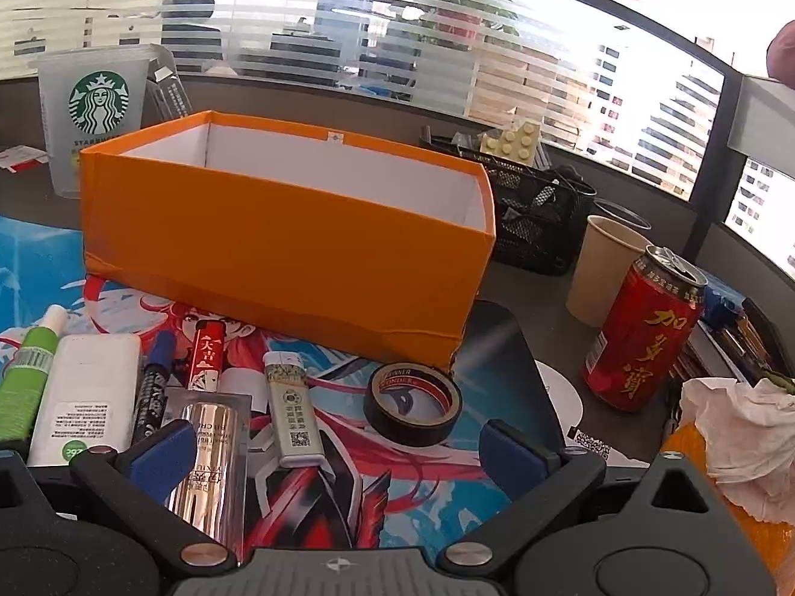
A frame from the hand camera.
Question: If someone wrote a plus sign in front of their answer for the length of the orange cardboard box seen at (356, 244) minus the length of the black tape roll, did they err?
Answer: no

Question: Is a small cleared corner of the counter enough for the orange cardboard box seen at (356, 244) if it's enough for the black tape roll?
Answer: no

